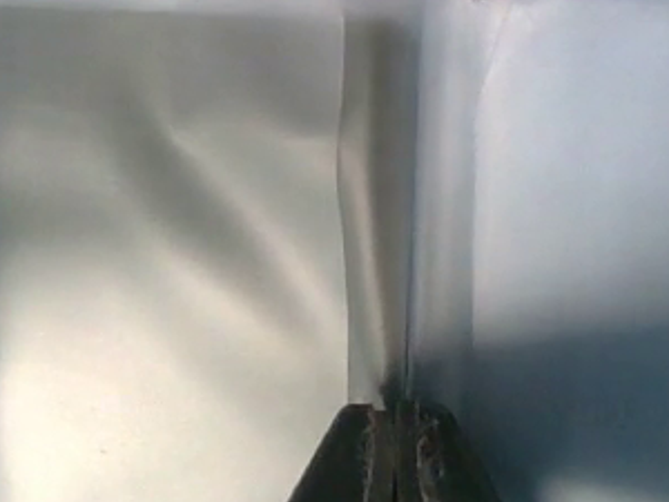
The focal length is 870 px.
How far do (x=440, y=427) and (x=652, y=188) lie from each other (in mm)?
31

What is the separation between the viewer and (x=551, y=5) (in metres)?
0.078

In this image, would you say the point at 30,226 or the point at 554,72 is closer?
the point at 554,72

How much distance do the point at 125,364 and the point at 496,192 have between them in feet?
0.165

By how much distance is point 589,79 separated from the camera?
77mm

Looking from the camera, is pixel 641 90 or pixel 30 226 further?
pixel 30 226

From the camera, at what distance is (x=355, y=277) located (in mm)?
93

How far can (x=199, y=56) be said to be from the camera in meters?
0.093

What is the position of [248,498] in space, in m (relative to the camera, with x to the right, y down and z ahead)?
(-0.010, 0.028, 0.104)

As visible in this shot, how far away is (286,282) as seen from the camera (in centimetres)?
9.7

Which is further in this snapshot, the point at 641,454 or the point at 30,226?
the point at 30,226

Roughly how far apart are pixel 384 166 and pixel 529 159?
1.5cm

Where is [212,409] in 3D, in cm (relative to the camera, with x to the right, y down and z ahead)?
(-1.4, 1.8, 10.4)

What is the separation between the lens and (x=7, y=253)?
109mm

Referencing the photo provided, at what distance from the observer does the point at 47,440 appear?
114mm

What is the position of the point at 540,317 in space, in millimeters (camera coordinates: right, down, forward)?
(20, 6, 84)

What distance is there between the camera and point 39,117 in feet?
0.335

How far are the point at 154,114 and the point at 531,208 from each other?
43mm

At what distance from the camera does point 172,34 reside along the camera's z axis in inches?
3.68

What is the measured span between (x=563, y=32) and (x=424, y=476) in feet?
0.138
